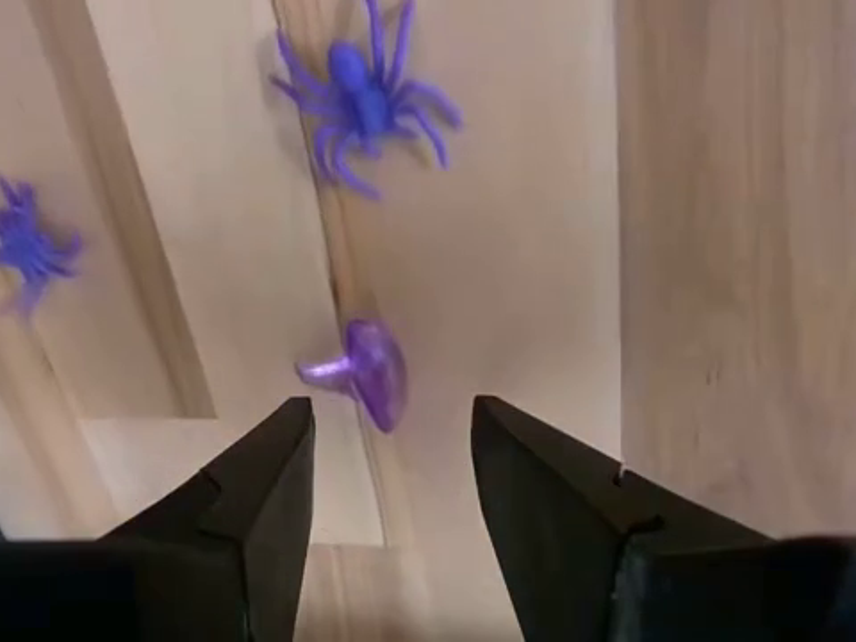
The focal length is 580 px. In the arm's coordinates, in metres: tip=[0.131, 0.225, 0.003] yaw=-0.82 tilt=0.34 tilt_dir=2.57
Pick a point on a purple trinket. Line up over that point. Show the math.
Purple trinket: at (362, 371)
Going straight down, the gripper lands at: (415, 391)
Gap right in the image ≈ -0.011 m
Gap up in the image ≈ 0.003 m
Image right, in the arm's axes = (cos(yaw), sin(yaw)) = (cos(-0.82), sin(-0.82)) = (0.682, -0.731)
Image up, in the arm's axes = (-sin(yaw), cos(yaw)) = (0.731, 0.682)
Move = gap right * image right + gap up * image up = -0.011 * (0.682, -0.731) + 0.003 * (0.731, 0.682) = (-0.005, 0.010) m
New position = tip + move = (0.131, 0.225) + (-0.005, 0.010) = (0.126, 0.235) m
Distance to move = sqrt((-0.005)^2 + 0.010^2) = 0.011 m
Lined up already (within 0.02 m)? 0.011 < 0.02, so yes
